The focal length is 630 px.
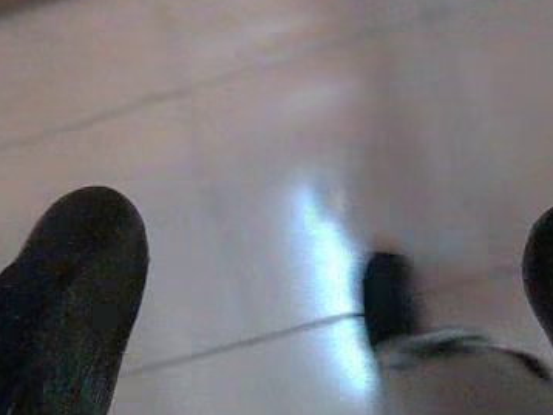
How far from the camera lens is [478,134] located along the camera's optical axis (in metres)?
0.664

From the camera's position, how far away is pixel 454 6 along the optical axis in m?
0.663

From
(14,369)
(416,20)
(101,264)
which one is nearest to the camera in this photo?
(14,369)

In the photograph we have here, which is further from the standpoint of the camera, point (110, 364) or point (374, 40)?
point (374, 40)

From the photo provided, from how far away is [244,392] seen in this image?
0.697 metres

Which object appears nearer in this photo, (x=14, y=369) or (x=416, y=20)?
(x=14, y=369)

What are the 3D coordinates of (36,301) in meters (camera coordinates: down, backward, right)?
(0.011, -0.072, -0.028)

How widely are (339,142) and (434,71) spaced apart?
0.422ft

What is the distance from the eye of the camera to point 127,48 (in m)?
0.694

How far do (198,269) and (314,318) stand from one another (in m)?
0.140

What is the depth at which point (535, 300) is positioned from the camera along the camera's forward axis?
0.326 ft

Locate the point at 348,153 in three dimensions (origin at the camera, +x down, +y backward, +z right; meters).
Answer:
(-0.059, -0.676, 0.078)

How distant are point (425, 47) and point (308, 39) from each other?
0.127 meters

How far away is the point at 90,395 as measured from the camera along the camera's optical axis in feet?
0.262

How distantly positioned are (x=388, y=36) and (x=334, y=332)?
32.9 centimetres

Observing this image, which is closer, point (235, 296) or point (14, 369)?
point (14, 369)

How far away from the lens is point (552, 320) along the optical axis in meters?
0.094

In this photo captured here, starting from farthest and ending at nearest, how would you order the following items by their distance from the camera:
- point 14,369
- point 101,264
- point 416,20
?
1. point 416,20
2. point 101,264
3. point 14,369

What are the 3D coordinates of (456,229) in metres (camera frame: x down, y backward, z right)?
(0.024, -0.668, 0.195)

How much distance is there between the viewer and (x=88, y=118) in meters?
0.701

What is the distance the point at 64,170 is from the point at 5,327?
67.3 cm

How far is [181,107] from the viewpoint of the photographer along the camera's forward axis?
2.266ft
